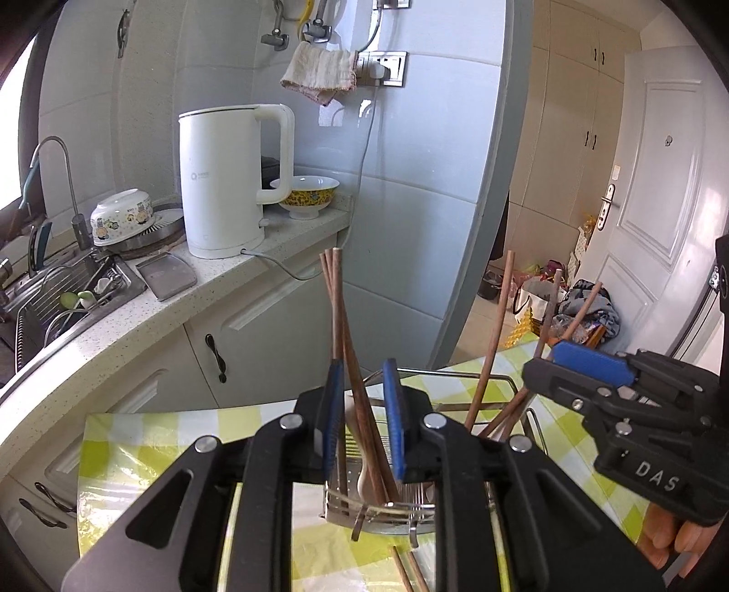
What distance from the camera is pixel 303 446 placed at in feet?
0.243

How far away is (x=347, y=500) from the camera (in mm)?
131

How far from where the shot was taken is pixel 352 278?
0.769 meters

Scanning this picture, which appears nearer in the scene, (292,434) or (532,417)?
(292,434)

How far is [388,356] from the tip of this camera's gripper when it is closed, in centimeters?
73.6

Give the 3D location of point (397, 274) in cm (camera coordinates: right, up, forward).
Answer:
(8.7, 6.2, 69.7)

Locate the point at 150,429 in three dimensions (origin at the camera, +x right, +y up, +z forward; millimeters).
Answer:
(-272, -166, 254)

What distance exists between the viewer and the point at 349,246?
2.381 feet

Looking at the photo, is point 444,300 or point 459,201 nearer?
point 459,201

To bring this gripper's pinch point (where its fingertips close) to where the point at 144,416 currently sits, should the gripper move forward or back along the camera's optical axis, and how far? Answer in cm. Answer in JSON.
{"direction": "forward", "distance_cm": 13.4}

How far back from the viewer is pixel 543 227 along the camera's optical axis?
1910 millimetres

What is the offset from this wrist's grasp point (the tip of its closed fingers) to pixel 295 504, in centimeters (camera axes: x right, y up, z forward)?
(-7.0, -17.8, 9.8)

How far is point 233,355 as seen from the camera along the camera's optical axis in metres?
0.515

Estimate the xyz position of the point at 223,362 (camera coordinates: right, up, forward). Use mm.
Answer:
(-258, -116, 468)

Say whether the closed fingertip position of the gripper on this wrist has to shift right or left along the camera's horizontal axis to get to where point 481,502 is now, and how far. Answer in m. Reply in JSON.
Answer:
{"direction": "right", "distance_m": 0.027}

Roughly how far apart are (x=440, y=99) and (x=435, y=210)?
243 millimetres

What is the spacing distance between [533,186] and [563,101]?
80.3cm

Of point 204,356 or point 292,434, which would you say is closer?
point 292,434

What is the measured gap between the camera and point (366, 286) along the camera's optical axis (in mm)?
761

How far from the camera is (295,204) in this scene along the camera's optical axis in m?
0.547

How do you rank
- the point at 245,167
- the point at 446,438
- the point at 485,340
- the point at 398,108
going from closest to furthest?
1. the point at 446,438
2. the point at 245,167
3. the point at 398,108
4. the point at 485,340

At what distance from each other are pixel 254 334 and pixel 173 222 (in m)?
0.289

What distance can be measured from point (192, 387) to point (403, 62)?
2.523 feet

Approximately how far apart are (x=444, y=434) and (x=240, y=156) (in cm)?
44.4

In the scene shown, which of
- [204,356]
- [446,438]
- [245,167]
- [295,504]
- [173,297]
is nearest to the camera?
[446,438]

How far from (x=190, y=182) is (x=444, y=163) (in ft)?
1.560

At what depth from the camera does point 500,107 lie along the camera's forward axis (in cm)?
44.7
